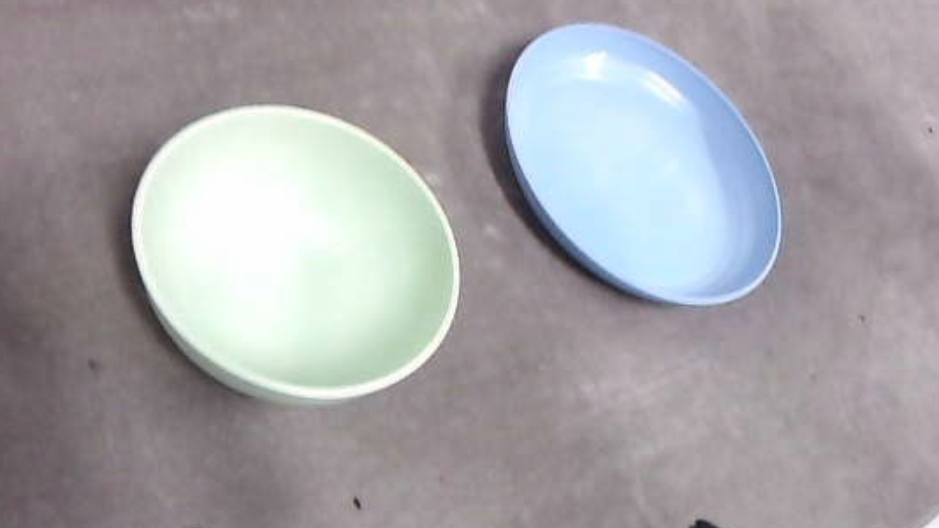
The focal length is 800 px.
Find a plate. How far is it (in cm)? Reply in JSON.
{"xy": [644, 164], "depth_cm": 52.2}
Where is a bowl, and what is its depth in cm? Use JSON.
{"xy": [294, 254], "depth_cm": 38.1}
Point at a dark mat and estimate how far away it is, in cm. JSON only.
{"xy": [456, 513], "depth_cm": 37.2}
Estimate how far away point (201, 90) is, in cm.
41.0
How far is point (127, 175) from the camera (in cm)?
37.5
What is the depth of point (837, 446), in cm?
49.6
